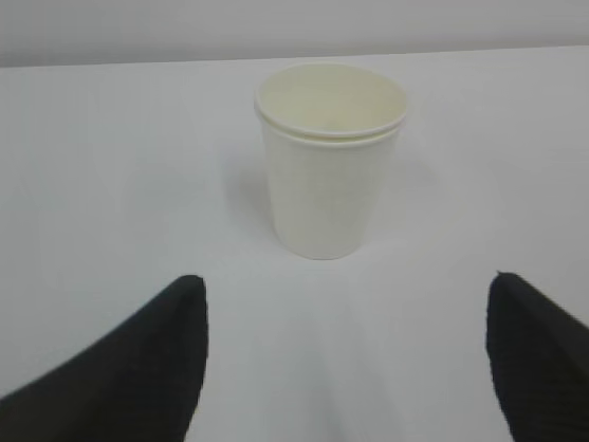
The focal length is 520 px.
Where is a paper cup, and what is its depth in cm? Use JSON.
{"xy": [332, 116], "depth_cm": 28.2}
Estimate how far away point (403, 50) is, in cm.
54.4
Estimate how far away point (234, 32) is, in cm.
48.3
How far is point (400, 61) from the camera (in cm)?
50.1
